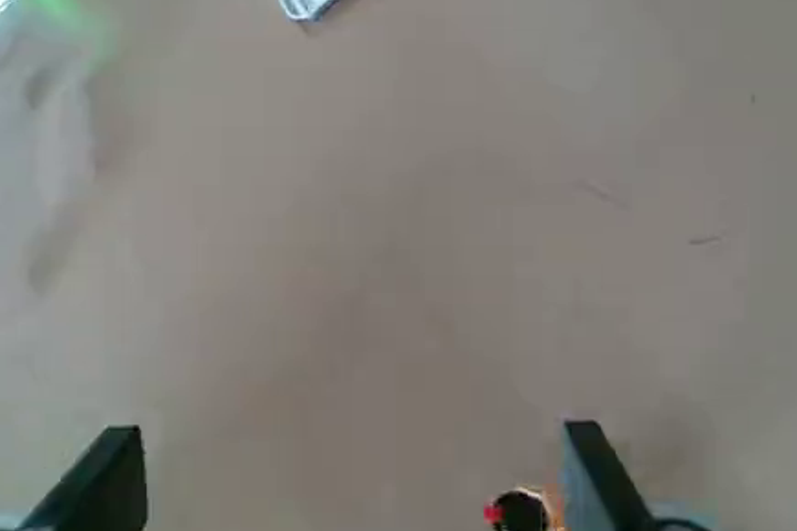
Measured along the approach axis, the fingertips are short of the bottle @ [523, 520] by 15.1 cm.
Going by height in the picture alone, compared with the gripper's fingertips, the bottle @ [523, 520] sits lower.
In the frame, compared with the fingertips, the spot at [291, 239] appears higher.
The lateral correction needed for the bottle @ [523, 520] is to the right.
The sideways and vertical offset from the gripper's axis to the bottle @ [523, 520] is 6.4 cm to the right and 11.8 cm down.
